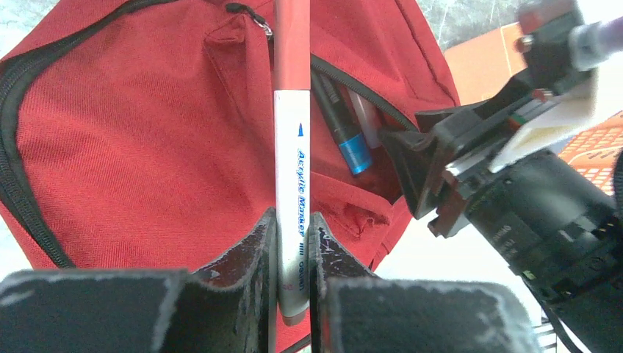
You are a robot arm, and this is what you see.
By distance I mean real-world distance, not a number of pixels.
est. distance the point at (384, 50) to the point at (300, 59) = 158 mm
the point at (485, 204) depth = 164 mm
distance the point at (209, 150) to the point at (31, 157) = 108 mm
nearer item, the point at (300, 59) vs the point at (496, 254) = the point at (300, 59)
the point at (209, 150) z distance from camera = 252 mm
